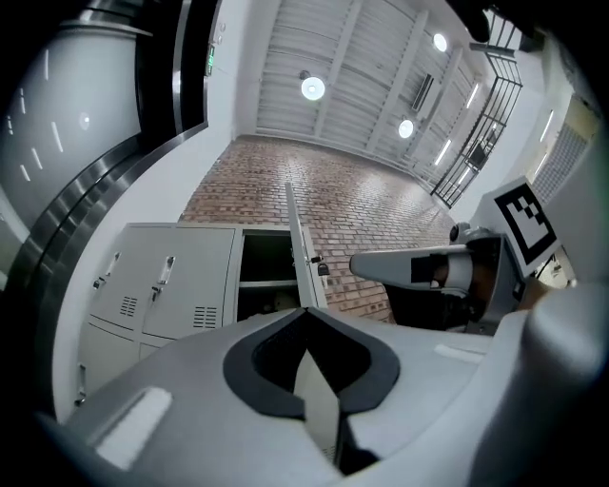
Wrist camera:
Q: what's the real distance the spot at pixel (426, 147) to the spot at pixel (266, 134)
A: 5.40m.
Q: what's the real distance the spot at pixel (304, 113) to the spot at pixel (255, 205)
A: 3.67m.
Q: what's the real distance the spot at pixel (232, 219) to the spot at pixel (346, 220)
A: 1.13m.
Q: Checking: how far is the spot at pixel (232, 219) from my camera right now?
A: 1.14m.
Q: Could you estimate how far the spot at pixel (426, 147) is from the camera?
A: 3.66m.
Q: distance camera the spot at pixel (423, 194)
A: 3.31m.
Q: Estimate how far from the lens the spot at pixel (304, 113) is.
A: 3.13m.
